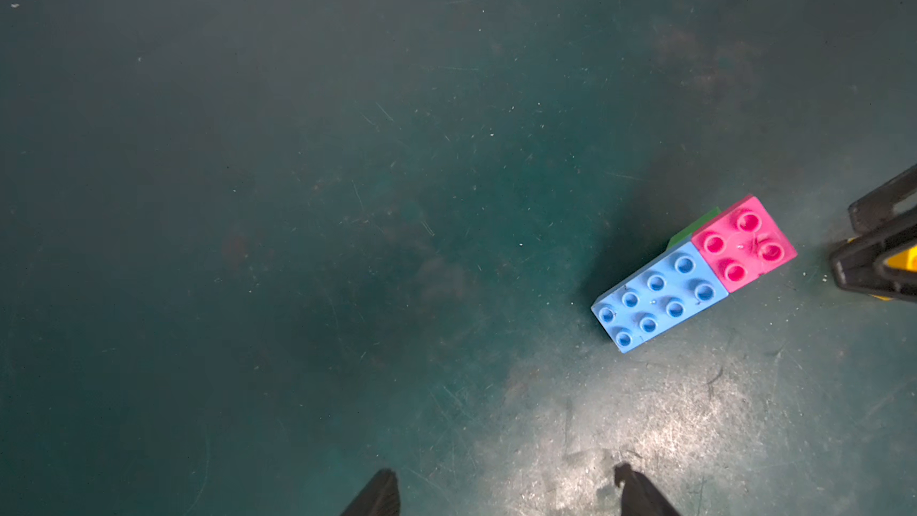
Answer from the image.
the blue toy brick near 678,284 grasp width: 3 centimetres
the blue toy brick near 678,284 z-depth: 17 centimetres
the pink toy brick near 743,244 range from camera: 16 centimetres
